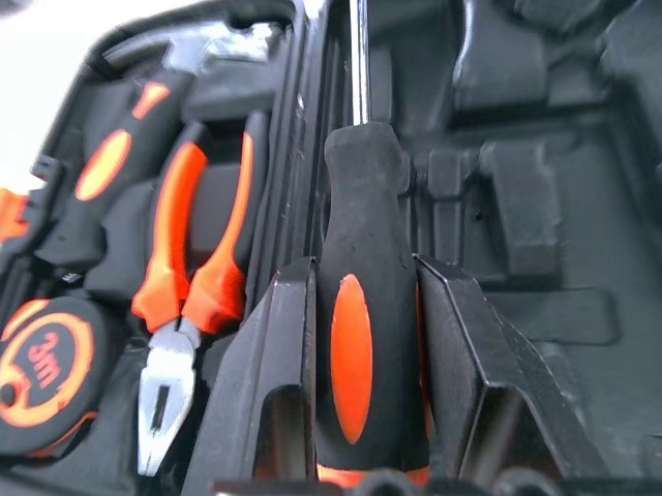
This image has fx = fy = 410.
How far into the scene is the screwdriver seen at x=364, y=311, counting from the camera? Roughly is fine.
0.08 m.
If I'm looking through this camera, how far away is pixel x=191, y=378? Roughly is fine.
0.14 m.
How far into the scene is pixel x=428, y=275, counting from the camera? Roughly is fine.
0.08 m.
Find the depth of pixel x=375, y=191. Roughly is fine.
0.09 m.
